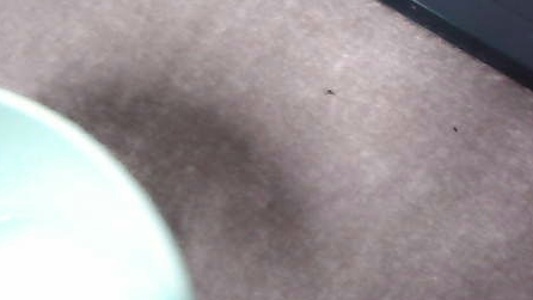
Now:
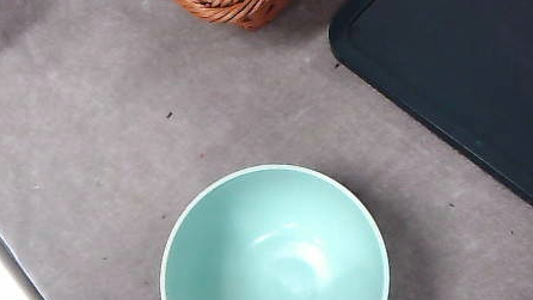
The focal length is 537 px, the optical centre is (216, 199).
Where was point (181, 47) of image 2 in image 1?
out of view
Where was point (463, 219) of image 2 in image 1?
[355, 118]
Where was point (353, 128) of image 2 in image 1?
out of view
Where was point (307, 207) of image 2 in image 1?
[35, 152]
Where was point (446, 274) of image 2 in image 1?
[336, 238]
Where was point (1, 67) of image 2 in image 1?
out of view
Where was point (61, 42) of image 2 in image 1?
out of view
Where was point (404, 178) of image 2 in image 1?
[232, 51]
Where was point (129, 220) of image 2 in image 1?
out of view
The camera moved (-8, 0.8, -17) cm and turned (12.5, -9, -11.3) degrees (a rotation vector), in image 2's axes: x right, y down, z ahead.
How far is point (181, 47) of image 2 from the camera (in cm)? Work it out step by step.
In image 1: out of view, so can't triangulate
Depth by eye ≈ 40.6 cm
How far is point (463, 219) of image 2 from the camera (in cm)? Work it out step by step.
In image 1: (355, 118)
Lens distortion: small
Without the rotation = (355, 118) rotated by (-12.5, 9, 11.3) degrees = (451, 273)
Disparity in y = 273 - 219 = 54 px
Pixels from centre = 273 - 199 = 74 px
Depth = (focal length · move down - pixels from centre · move ahead) / disparity = (537 · 0.8 - 74 · (-17)) / 54 = (429.6 - (-1258)) / 54 = 1687.6 / 54 = 31.3 cm
